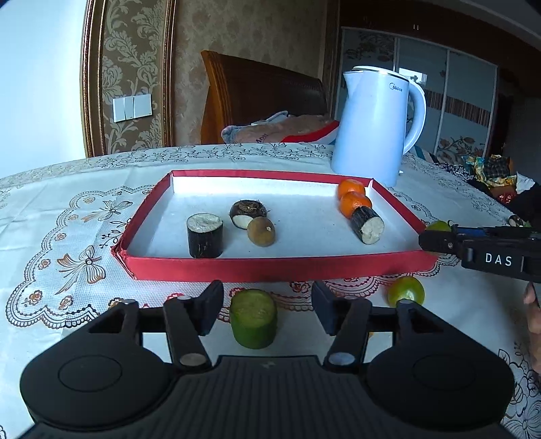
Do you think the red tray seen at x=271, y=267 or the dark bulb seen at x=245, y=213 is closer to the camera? It looks like the red tray is nearer.
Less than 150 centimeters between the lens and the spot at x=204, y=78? Yes
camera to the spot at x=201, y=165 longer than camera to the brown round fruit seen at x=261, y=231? Yes
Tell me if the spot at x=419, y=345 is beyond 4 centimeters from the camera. Yes
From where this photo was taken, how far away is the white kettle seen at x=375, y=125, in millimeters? 419 millimeters.
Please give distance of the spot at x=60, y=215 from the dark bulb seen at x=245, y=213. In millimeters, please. It comes to 279 millimeters.
